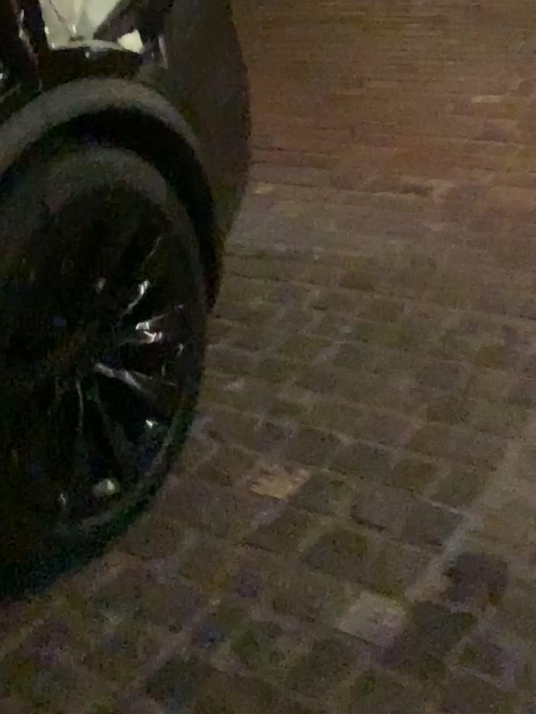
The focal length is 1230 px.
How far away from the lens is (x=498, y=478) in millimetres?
2314

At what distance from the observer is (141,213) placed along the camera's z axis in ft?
7.04

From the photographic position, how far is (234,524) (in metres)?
2.29

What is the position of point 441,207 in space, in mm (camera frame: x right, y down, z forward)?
(496, -426, 3477)

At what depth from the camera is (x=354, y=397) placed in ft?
8.59

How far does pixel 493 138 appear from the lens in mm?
3933

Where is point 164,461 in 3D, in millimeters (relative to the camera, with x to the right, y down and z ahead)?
(-194, 195, 2393)

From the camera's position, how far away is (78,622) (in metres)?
2.10

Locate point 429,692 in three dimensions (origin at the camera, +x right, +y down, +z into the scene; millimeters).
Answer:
(241, 491, 1871)

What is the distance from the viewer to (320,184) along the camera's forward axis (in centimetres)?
375

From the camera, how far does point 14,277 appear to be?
187 cm

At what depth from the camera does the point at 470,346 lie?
2761 mm
